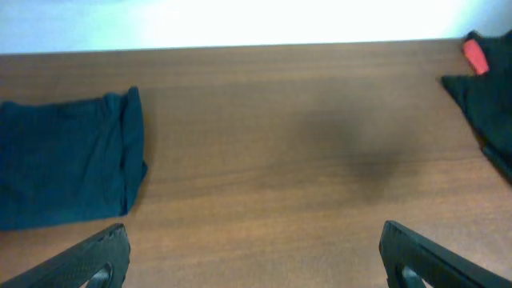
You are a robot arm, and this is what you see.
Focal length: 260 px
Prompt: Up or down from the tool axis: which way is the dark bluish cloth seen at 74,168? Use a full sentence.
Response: To aim directly at the dark bluish cloth seen at 74,168, the end effector must shift, in its own frame, down.

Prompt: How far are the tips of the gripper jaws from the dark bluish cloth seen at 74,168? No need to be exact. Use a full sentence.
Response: The gap from the gripper tips to the dark bluish cloth seen at 74,168 is around 415 mm.

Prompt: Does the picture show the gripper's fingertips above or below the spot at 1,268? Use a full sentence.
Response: The gripper's fingertips appear above the spot at 1,268 in the picture.

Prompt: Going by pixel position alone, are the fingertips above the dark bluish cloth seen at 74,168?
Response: No.

